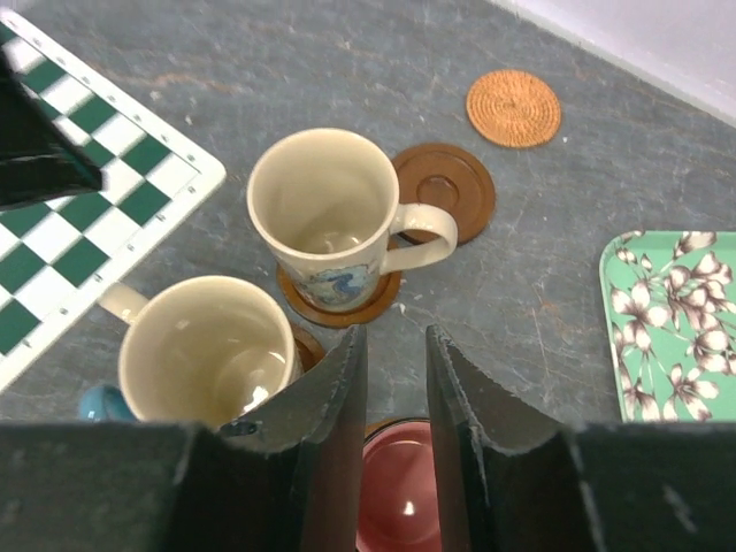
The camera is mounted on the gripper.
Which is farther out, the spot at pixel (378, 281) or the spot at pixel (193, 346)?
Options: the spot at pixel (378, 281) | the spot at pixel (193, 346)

the spot at pixel (378, 281)

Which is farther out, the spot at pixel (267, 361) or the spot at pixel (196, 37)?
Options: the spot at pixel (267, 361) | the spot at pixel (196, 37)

the spot at pixel (196, 37)

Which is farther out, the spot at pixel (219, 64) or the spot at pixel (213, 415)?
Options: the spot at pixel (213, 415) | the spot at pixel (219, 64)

the spot at pixel (219, 64)

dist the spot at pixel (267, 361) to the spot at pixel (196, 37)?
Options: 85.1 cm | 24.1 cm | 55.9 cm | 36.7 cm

36.7 cm

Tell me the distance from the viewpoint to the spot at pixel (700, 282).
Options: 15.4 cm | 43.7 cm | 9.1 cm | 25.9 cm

43.7 cm

